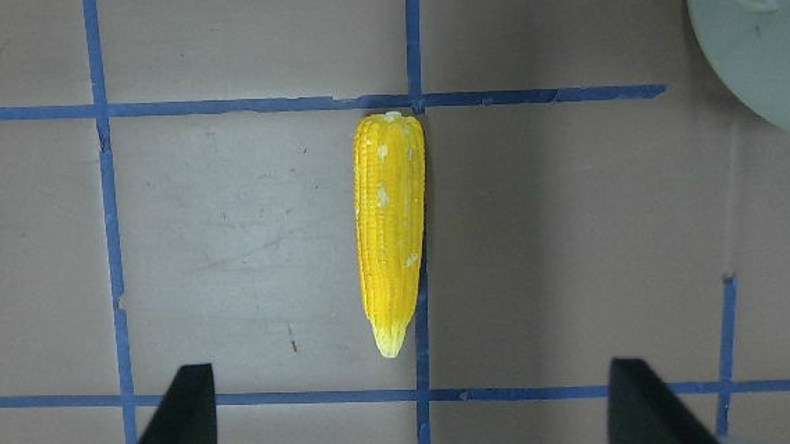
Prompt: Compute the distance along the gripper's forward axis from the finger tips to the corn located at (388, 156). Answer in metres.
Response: 0.279

